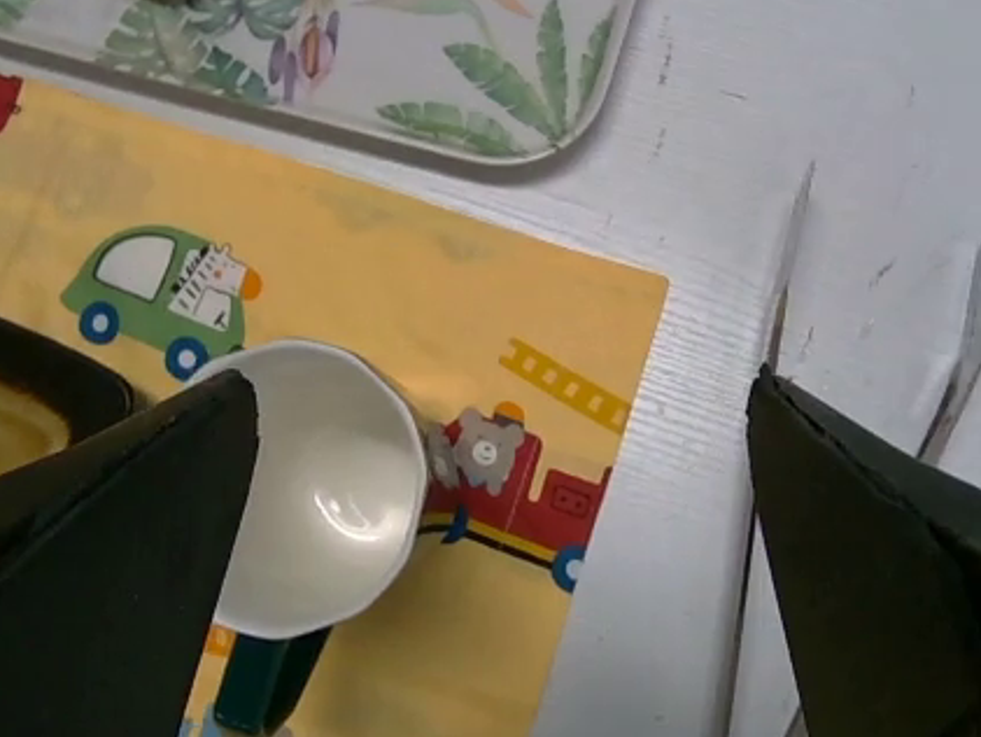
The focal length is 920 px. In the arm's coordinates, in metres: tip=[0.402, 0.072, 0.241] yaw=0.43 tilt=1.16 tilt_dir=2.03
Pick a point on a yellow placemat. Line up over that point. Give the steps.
Yellow placemat: pixel (157, 246)
Spot straight below the gripper: (562, 483)
Gap right in the picture ≈ -0.175 m
Gap up in the picture ≈ 0.100 m
Picture right, in the arm's axes = (cos(yaw), sin(yaw)) = (cos(0.43), sin(0.43)) = (0.909, 0.417)
Picture up, in the arm's axes = (-sin(yaw), cos(yaw)) = (-0.417, 0.909)
Move = gap right × picture right + gap up × picture up = -0.175 × (0.909, 0.417) + 0.100 × (-0.417, 0.909) = (-0.201, 0.018) m
New position = tip + move = (0.402, 0.072) + (-0.201, 0.018) = (0.201, 0.090) m
Distance to move = √((-0.201)² + 0.018²) = 0.202 m
Lined up before the move (within 0.02 m)? 0.202 ≥ 0.02, so no
